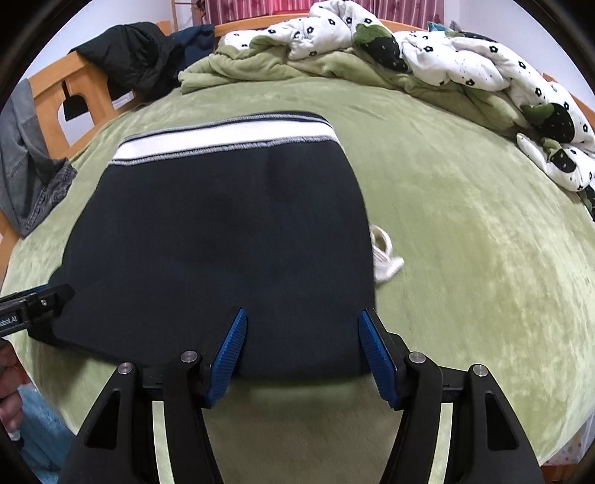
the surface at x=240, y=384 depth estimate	12.6 cm
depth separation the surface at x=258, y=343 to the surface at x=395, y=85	37.8 cm
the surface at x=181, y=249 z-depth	14.3 cm
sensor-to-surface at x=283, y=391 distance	12.3 cm
